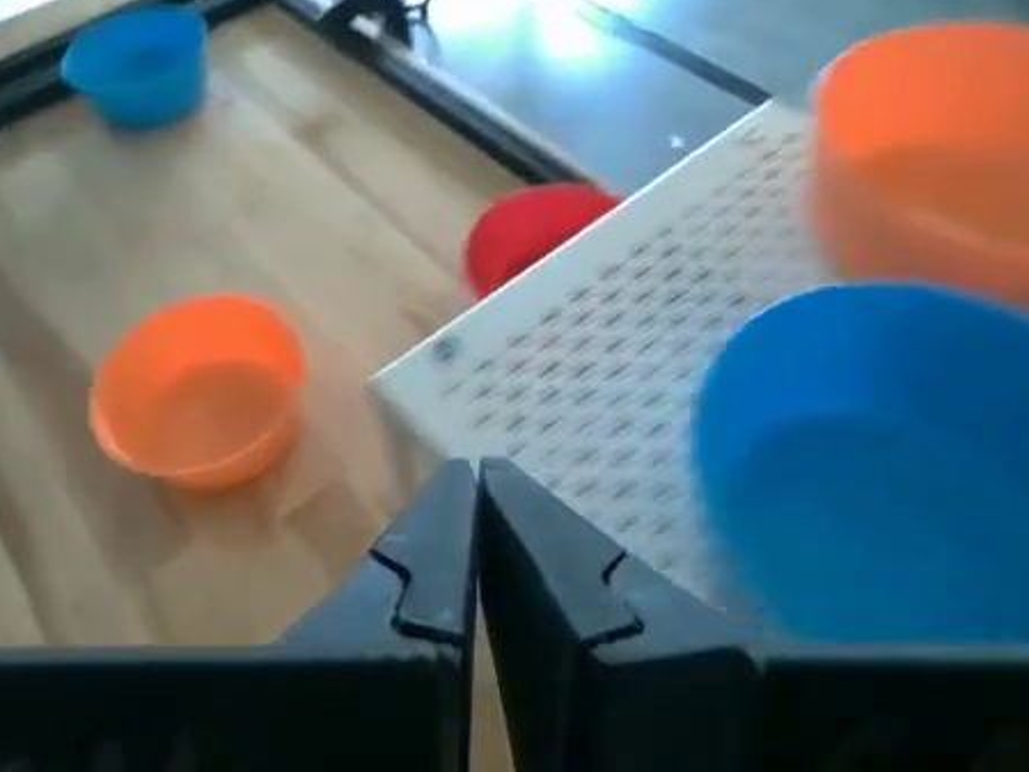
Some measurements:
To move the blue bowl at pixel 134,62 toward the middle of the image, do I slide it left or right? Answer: Right
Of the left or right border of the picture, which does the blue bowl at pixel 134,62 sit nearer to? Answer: Left
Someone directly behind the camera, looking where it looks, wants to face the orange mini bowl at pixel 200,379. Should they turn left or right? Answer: Left
